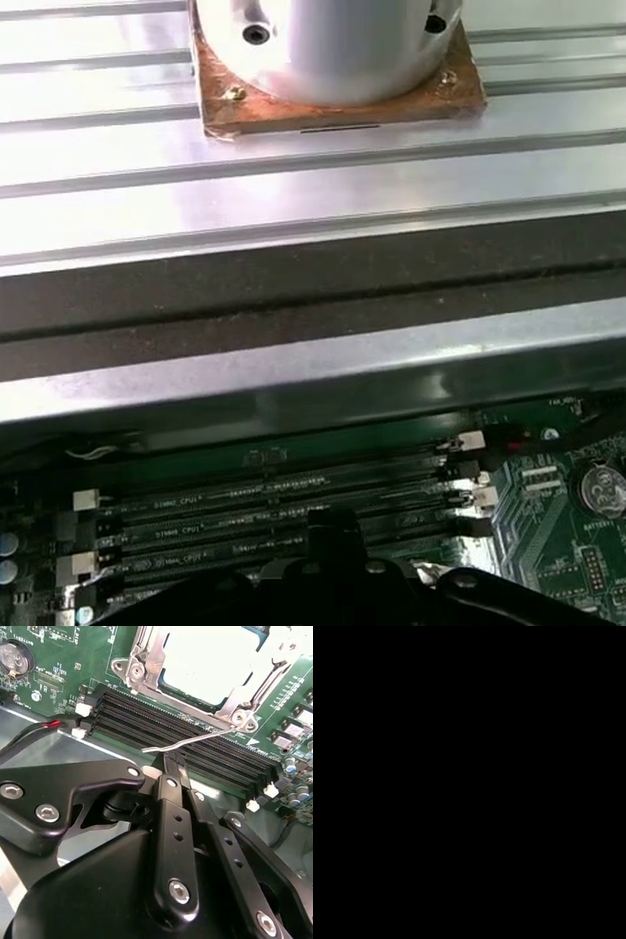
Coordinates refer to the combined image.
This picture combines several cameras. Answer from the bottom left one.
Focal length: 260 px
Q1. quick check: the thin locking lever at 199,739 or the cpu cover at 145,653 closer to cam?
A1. Pretty sure it's the cpu cover.

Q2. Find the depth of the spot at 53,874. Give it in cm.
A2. 6.1 cm or so.

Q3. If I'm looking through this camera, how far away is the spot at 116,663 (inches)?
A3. About 6.3 in from the camera.

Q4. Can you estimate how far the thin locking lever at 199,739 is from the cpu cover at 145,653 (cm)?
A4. About 6.5 cm.

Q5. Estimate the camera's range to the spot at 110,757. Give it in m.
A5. 0.201 m or so.

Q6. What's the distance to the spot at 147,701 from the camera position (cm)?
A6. Close to 17.3 cm.

